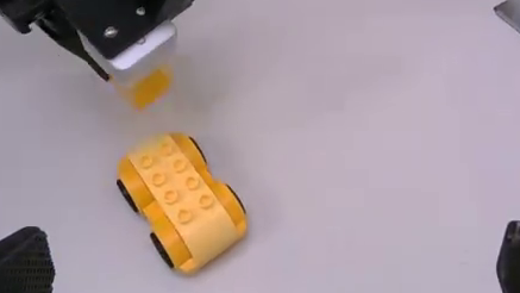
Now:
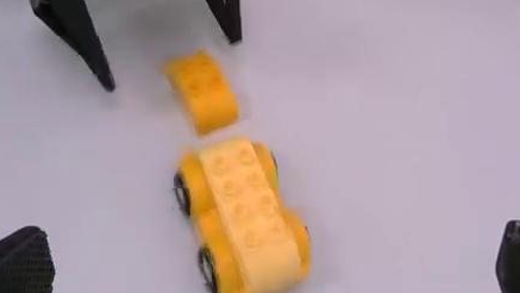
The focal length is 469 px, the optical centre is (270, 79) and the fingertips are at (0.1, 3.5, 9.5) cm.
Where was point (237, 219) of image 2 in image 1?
[170, 202]
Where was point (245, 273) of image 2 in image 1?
[187, 244]
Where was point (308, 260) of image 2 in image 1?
[244, 221]
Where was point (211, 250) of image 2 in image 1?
[155, 232]
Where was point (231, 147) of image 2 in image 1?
[153, 144]
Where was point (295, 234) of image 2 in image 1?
[222, 200]
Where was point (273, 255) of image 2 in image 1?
[205, 223]
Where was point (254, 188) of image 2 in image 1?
[179, 173]
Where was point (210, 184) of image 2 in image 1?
[143, 179]
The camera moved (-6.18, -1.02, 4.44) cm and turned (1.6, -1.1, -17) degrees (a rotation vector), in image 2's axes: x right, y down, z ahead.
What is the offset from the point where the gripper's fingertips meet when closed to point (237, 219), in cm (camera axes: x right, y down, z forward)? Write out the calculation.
In image 1: (170, 202)
Lens distortion: small
With the camera's turn undone = (170, 202) rotated by (-1.6, 1.1, 17) degrees = (145, 182)
Disparity in x = 145 - 237 = -92 px
Pixels from centre = 145 - 270 = -125 px
Depth = (focal length * move right - pixels from centre * move ahead) / disparity = (469 * (-6.18) - (-125) * 4.44) / (-92) = (-2898.42 - (-555)) / (-92) = -2343.42 / (-92) = 25.5 cm
Right of the camera = (x - centre x) * depth / focal length = (237 - 270) * 25.5 / 469 = -1.8 cm
Down from the camera = (y - centre y) * depth / focal length = (219 - 79) * 25.5 / 469 = 7.6 cm
Offset = (right, down, depth) - fingertips = (-1.8, 7.6, 25.5) - (0.1, 3.5, 9.5) = (-1.9, 4.1, 16.0) cm
Between the fingers? no
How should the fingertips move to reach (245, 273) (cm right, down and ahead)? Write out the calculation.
In image 1: (187, 244)
Lens distortion: small
With the camera's turn undone = (187, 244) rotated by (-1.6, 1.1, 17) degrees = (149, 227)
Disparity in x = 149 - 245 = -96 px
Pixels from centre = 149 - 270 = -121 px
Depth = (focal length * move right - pixels from centre * move ahead) / disparity = (469 * (-6.18) - (-121) * 4.44) / (-96) = (-2898.42 - (-537.24)) / (-96) = -2361.18 / (-96) = 24.6 cm
Right of the camera = (x - centre x) * depth / focal length = (245 - 270) * 24.6 / 469 = -1.3 cm
Down from the camera = (y - centre y) * depth / focal length = (273 - 79) * 24.6 / 469 = 10.2 cm
Offset = (right, down, depth) - fingertips = (-1.3, 10.2, 24.6) - (0.1, 3.5, 9.5) = (-1.4, 6.7, 15.1) cm
Between the fingers? no
